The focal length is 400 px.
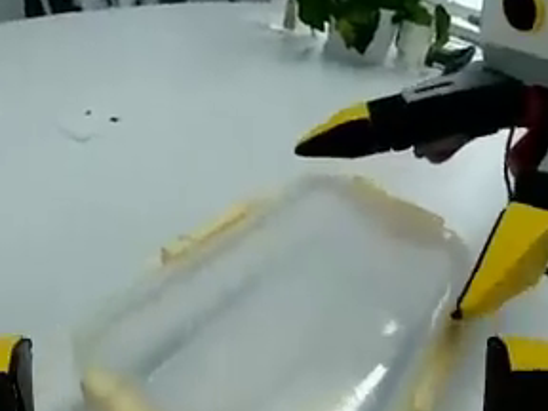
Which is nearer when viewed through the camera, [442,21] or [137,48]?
[137,48]

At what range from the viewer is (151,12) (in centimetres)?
92.5

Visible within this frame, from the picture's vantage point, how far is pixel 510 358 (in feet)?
0.288

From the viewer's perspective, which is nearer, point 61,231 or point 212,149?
point 61,231

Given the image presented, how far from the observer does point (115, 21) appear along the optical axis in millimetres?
794

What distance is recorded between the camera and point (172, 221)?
286 mm

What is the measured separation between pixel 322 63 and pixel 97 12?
599 millimetres

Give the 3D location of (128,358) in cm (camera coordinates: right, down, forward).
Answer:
(-7.3, 8.0, 18.7)

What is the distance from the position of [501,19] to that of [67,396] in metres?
0.291

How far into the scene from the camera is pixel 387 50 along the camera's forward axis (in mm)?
769

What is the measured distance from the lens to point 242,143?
15.90 inches

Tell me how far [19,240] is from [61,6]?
117.36 inches

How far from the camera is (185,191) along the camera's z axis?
1.049ft

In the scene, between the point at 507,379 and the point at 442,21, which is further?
the point at 442,21

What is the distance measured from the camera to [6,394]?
0.070 m

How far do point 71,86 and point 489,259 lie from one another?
50.2cm

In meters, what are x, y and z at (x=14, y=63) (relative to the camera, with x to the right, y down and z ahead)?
(-0.399, -0.203, 0.495)

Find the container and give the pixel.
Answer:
[280, 351]
